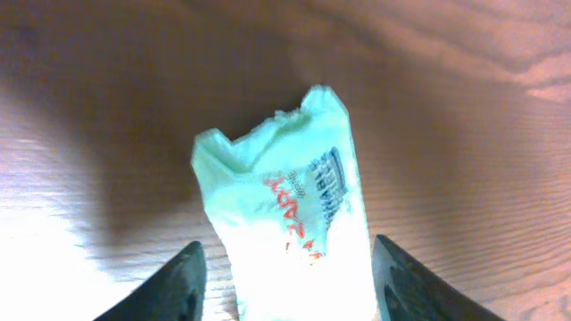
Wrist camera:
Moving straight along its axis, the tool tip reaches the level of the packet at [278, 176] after 1.5 centimeters.
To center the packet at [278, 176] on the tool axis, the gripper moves 0.1 centimeters to the left and 2.5 centimeters up.
